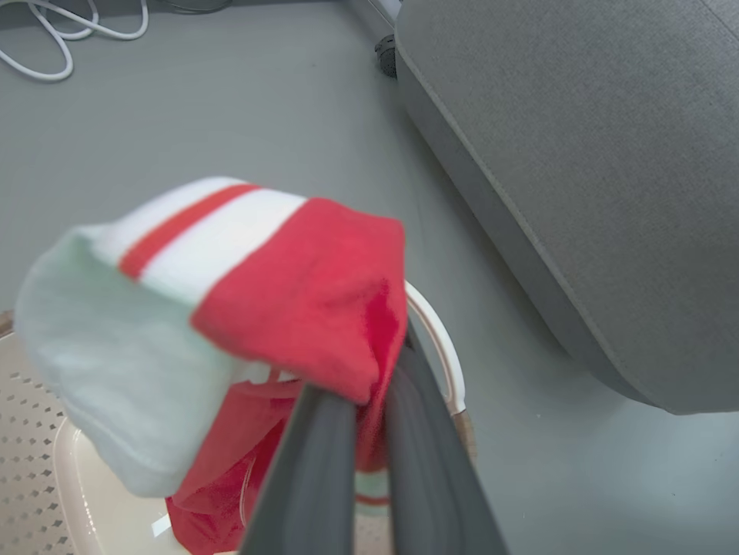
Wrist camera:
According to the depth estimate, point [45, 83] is 44 centimeters from the camera.
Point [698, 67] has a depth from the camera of 24 centimeters.
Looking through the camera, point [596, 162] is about 31 centimeters away.
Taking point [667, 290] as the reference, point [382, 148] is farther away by 26 centimeters.
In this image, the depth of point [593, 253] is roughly 34 centimeters.
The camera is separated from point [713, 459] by 49 centimeters.
